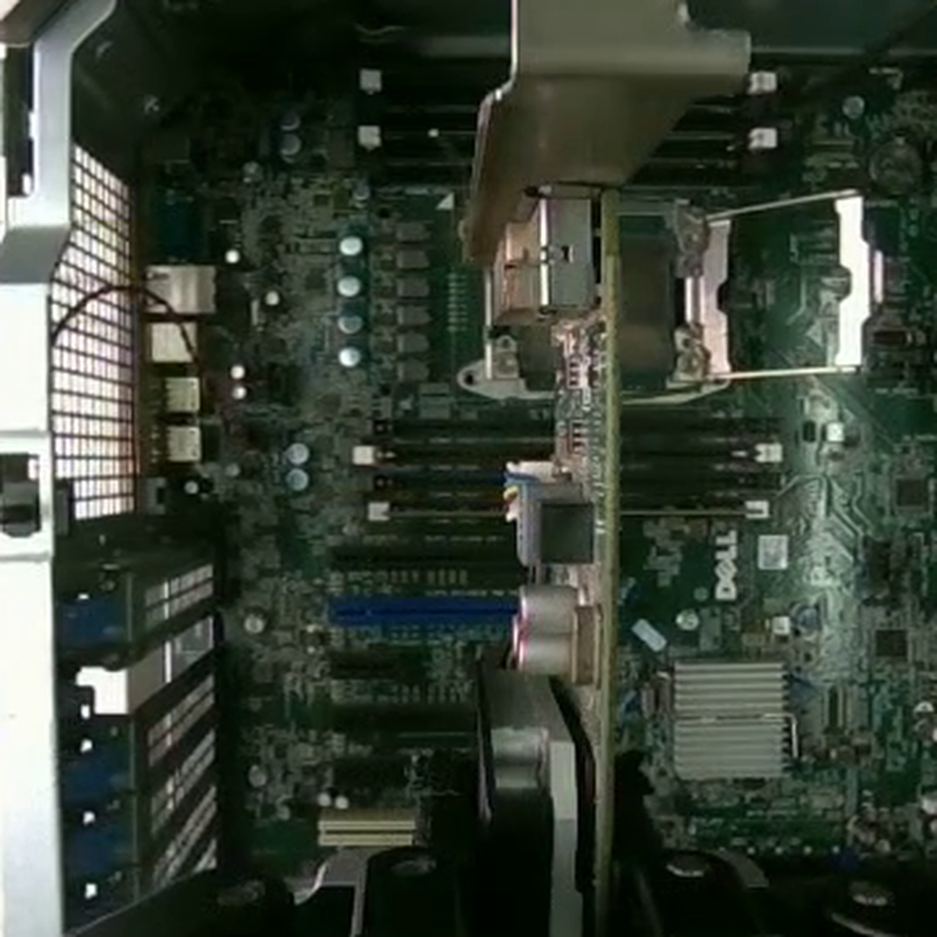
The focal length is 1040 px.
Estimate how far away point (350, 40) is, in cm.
37.2
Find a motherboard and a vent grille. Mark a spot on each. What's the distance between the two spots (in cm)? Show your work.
Motherboard: pixel (366, 421), depth ≈ 39.2 cm
Vent grille: pixel (93, 360), depth ≈ 31.7 cm
Offset across the image ≈ 7.8 cm
Depth offset = 39.2 − 31.7 = 7.5 cm
Straight-line distance = √(offset across the image² + depth offset²) = √(7.8² + 7.5²) = 10.8 cm
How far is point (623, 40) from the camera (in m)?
0.103
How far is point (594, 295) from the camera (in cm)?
13.1
